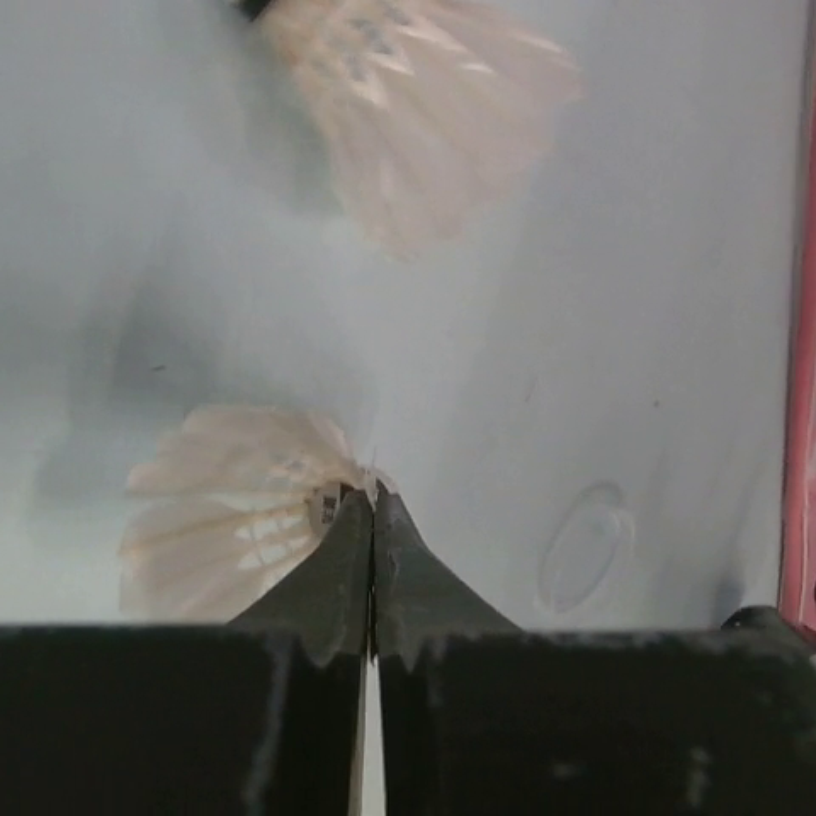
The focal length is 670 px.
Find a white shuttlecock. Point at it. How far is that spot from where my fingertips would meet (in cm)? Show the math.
Where the fingertips would meet: at (371, 492), depth ≈ 14.9 cm
White shuttlecock: at (250, 483), depth ≈ 18.5 cm
Ahead = object depth - fingertip depth = 18.5 - 14.9 = 3.6 cm
Right of the fingertips ≈ -3.4 cm
Down from the fingertips ≈ 0.2 cm
Total distance = sqrt(ahead^2 + right^2 + down^2) = sqrt(3.6^2 + (-3.4)^2 + 0.2^2) = 5.0 cm
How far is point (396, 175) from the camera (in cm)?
18.7
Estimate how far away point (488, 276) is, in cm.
23.0
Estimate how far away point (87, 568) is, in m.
0.17
